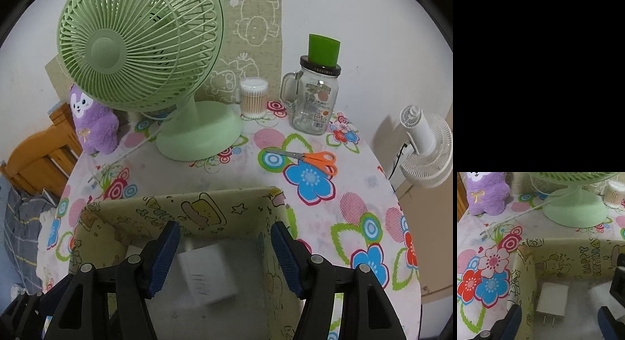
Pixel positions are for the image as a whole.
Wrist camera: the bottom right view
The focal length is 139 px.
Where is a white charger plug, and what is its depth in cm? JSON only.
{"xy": [552, 301], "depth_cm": 18.7}
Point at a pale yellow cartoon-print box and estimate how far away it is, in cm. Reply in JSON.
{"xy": [579, 257], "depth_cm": 17.5}
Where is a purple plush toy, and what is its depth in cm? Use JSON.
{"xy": [484, 178], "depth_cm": 24.6}
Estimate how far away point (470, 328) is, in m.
0.188
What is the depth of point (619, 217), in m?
0.338
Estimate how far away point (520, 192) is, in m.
0.385
